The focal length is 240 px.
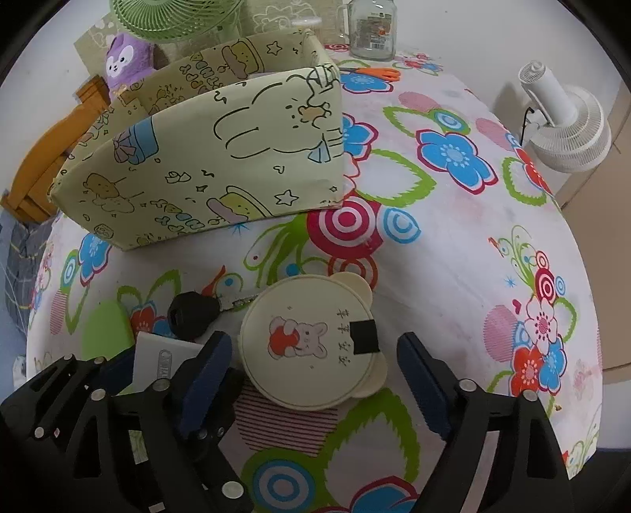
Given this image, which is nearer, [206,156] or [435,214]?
[206,156]

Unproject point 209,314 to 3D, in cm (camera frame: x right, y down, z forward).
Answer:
(-6.5, 2.8, 13.9)

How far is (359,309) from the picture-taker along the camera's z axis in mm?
126

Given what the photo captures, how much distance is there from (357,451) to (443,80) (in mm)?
449

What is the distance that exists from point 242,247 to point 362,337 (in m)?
0.10

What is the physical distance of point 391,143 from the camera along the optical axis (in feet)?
0.60

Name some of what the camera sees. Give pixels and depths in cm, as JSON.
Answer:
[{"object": "flowered tablecloth", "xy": [454, 245], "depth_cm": 14.2}, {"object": "black-headed key", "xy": [193, 316], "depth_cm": 13.9}]

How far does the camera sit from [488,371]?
0.358ft

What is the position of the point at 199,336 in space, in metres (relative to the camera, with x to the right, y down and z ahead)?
(-0.071, 0.041, 0.136)

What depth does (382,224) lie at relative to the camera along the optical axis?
0.15m

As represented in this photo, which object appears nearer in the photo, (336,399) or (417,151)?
(336,399)

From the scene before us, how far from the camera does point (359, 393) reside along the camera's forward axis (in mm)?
110

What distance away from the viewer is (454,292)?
0.429 feet

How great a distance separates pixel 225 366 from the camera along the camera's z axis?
100 mm

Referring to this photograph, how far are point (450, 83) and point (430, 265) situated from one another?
0.33m

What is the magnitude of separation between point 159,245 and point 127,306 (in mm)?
57

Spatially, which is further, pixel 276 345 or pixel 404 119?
pixel 404 119

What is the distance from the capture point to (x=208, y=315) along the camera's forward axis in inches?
5.46
